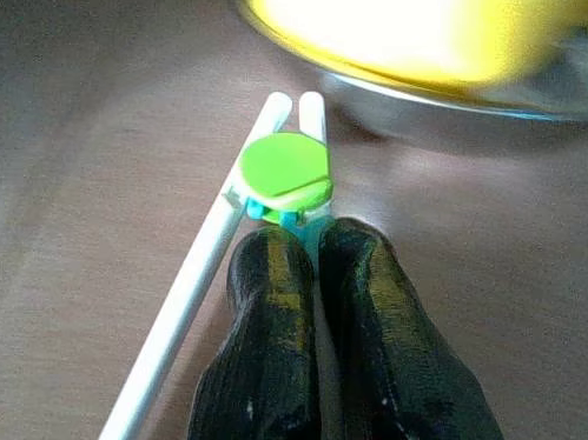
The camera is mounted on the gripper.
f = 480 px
Quick check: how far is point (77, 410) from the round green hinge cap located at (285, 174)? In millimetres, please. No need to be exact. Tell me briefly.
~73 mm
Quick check: how far is point (176, 100) from point (10, 439)? In millimetres, please. No need to be exact. Tell me briefly.
~113 mm
Quick check: how far is point (299, 230) from point (514, 393)? In millimetres, please. No need to be exact. Tell me briefly.
~61 mm
Quick check: how far is point (204, 285) from point (150, 8)? In millimetres, please. No need to be exact. Tell me briefly.
~149 mm
The round green hinge cap located at (285, 174) or point (77, 410): which one is farther away from the camera? Tell me briefly.
Probably the round green hinge cap located at (285, 174).
Looking at this photo, what's the depth of point (150, 8)? In millimetres, please. No need to be exact. Tell me briefly.
Roughly 209 mm.
depth check: point (299, 230) beyond point (514, 393)?
yep
What's the depth to point (10, 439)? In millimetres, please. No need to be exact. Tell me briefly.
90 mm.
